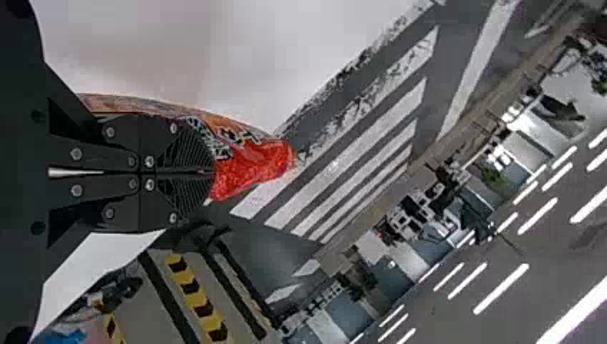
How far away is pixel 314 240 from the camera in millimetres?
5350

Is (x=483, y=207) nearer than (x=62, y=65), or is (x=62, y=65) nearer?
(x=62, y=65)

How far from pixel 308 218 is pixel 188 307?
7.106 feet

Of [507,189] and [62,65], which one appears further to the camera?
[507,189]

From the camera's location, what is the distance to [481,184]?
1330.2 centimetres

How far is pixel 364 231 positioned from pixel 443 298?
107.68 inches

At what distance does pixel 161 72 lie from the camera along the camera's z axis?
1.139ft

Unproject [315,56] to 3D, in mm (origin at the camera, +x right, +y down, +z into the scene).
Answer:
(12, -186, 507)

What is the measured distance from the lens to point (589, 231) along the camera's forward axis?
14.933 feet

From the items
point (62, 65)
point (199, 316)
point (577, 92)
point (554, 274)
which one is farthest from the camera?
point (577, 92)

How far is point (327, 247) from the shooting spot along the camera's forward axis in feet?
21.394

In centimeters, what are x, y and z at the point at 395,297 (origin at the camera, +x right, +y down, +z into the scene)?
(368.4, 534.2, 1305.4)

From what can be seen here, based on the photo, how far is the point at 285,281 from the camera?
21.464 ft

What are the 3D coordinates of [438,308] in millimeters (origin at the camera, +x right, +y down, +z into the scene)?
(3165, 3356, 7502)

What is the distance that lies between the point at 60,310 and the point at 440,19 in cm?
281.3

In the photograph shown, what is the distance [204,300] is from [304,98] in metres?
2.031

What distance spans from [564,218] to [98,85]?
773.3 cm

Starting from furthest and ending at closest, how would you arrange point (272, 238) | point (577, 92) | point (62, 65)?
point (577, 92) → point (272, 238) → point (62, 65)

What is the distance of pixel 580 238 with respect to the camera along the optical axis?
452.0 centimetres

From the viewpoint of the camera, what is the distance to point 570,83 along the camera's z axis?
911.0 centimetres

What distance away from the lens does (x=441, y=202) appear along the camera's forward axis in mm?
9251

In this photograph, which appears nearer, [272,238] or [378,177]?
[272,238]

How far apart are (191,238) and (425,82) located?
8.956ft
